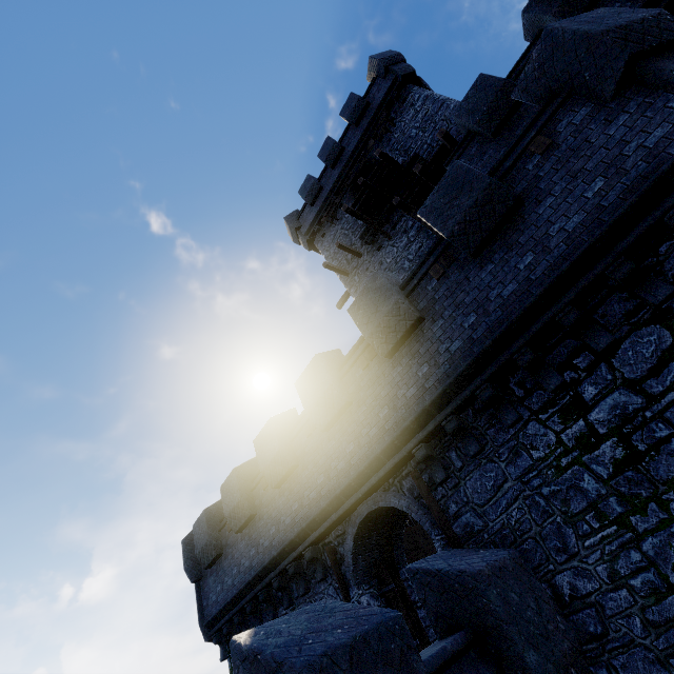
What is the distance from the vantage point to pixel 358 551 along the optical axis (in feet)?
29.2

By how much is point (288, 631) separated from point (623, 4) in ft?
47.6

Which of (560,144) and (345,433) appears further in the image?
(345,433)

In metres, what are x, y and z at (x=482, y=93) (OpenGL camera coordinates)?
(4.51, 7.55, -10.43)

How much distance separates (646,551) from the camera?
4820mm

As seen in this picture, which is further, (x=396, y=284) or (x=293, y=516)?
(x=293, y=516)

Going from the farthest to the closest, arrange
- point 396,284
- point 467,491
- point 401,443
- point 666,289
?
1. point 396,284
2. point 401,443
3. point 467,491
4. point 666,289

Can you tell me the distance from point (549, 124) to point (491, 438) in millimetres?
6176

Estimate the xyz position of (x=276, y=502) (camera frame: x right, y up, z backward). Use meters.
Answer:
(-1.97, -5.39, -10.95)

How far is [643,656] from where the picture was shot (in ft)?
15.3

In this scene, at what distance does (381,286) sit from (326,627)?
6561 millimetres

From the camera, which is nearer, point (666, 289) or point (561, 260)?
point (666, 289)

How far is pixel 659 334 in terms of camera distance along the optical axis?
512cm

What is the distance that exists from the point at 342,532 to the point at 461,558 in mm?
4570

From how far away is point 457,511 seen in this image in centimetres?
695

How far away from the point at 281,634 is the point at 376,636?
3.25 feet

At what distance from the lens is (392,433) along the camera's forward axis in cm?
796

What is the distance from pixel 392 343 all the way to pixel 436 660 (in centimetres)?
549

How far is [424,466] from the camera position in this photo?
303 inches

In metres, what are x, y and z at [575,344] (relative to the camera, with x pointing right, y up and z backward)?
(4.19, -0.14, -5.91)

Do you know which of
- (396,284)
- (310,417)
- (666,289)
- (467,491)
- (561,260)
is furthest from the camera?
(310,417)

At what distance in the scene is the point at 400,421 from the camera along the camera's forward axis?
25.7 feet

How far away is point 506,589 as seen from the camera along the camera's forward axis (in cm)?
470
